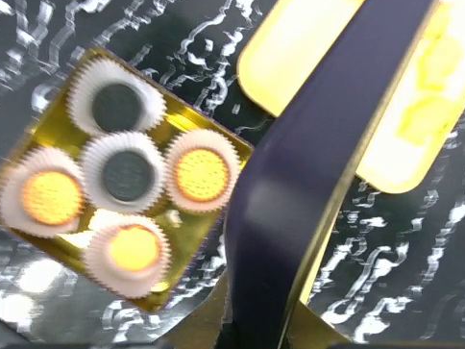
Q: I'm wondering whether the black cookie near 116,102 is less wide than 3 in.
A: Yes
